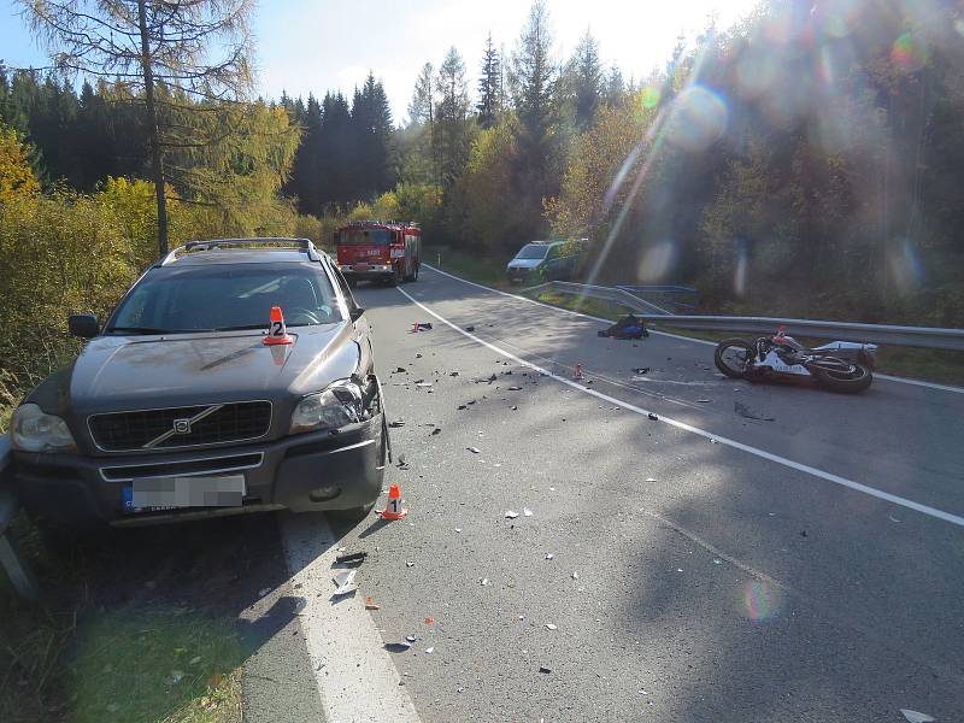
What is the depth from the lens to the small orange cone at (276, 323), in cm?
441.0
